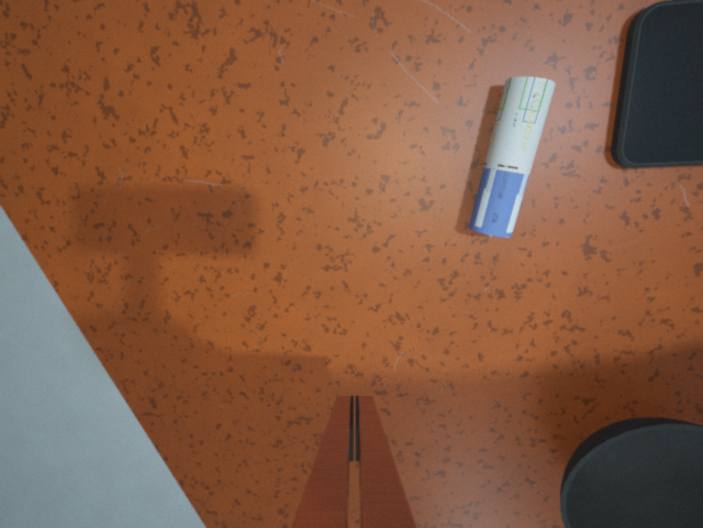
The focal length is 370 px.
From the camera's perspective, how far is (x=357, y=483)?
0.825 ft

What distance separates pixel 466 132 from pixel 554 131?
1.65 inches

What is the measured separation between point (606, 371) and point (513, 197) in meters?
0.123

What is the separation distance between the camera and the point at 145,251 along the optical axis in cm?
22.0

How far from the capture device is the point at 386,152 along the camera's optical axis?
0.623 ft

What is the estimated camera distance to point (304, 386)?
234mm

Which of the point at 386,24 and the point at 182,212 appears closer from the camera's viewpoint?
the point at 386,24

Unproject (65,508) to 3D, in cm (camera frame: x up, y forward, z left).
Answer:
(-79.5, 118.9, 93.1)

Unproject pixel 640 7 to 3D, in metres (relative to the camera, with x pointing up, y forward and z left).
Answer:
(0.114, 0.162, -0.128)

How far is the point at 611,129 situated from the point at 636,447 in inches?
7.21

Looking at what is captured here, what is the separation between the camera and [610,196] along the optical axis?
0.605 ft

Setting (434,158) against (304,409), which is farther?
(304,409)

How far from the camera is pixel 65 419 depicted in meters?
1.084

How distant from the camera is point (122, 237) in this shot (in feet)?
0.719

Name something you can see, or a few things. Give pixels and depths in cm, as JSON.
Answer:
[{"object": "battery", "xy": [511, 154], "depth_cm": 16.5}, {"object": "bowl", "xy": [636, 476], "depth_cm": 22.2}]

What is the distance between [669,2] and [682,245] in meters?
0.112

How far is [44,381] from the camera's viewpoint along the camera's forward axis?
1052mm

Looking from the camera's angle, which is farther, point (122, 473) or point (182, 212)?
point (122, 473)
